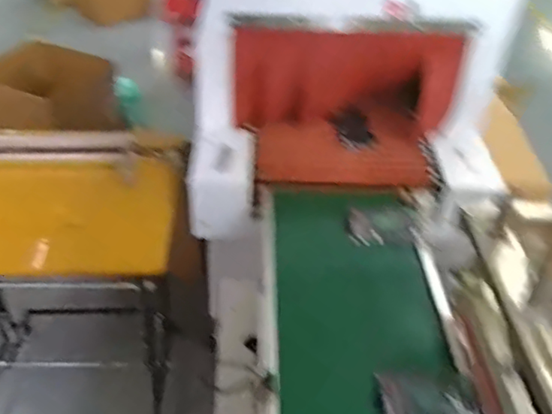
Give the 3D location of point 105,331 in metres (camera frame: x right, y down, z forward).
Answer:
(-0.478, 0.344, 1.634)

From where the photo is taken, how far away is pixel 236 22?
114.3cm

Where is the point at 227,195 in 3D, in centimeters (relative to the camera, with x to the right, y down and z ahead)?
(-10.4, -2.7, 122.3)

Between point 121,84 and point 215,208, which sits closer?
point 215,208

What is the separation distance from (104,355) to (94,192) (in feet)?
1.844

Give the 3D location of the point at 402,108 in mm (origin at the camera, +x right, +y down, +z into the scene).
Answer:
(272, -214, 1234)

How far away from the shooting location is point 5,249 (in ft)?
3.939

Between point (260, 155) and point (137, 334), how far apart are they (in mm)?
665

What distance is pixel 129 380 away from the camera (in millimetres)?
1605

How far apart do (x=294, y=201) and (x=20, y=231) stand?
1.935ft

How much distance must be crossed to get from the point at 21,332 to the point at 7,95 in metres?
0.860

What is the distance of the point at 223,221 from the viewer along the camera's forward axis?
1.251 meters

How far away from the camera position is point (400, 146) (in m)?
1.257

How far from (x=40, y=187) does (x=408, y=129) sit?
0.823 metres

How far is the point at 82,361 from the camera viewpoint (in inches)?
63.40

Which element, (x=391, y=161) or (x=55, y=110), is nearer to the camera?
(x=391, y=161)

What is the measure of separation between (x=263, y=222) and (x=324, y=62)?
0.368 metres

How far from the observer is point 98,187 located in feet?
4.246

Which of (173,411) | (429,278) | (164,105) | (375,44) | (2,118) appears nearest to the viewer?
(429,278)

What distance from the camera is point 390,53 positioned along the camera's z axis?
1.188m

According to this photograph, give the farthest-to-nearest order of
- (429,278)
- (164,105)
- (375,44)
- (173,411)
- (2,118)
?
(164,105), (2,118), (173,411), (375,44), (429,278)

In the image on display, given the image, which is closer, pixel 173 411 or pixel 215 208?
pixel 215 208

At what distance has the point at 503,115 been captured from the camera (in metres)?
1.665
